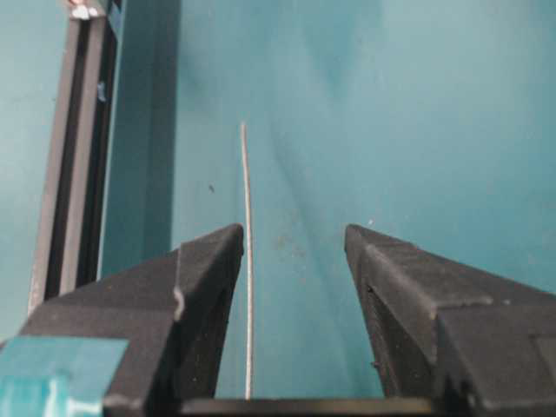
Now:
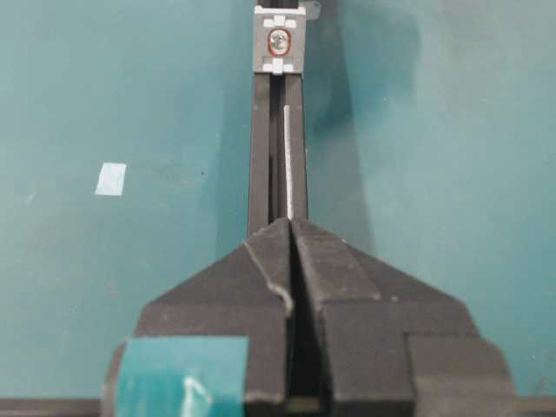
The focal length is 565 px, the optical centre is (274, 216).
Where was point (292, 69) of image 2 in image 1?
[96, 13]
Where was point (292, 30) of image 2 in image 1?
out of view
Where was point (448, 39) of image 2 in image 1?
out of view
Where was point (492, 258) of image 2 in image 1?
[267, 148]
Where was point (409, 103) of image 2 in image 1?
[227, 12]
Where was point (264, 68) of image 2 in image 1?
[74, 14]
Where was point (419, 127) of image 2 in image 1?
[231, 35]
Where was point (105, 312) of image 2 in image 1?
out of view
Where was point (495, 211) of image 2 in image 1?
[279, 107]
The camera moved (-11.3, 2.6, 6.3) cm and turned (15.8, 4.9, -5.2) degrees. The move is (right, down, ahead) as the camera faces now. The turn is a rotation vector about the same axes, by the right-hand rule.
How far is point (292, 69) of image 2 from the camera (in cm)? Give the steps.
Same point in image 1: (96, 13)
Lens distortion: small
With the camera's turn undone = (96, 13) rotated by (-15.8, -4.9, 5.2) degrees = (66, 157)
Shift in x = 66 - 292 = -226 px
Pixels from centre = 66 - 274 = -208 px
Depth = (focal length * move right - pixels from centre * move ahead) / shift = (565 * (-11.3) - (-208) * 6.3) / (-226) = (-6384.5 - (-1310.4)) / (-226) = -5074.1 / (-226) = 22.5 cm
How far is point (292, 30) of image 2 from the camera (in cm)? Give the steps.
Same point in image 1: out of view, so can't triangulate
Depth by eye ≈ 20.9 cm
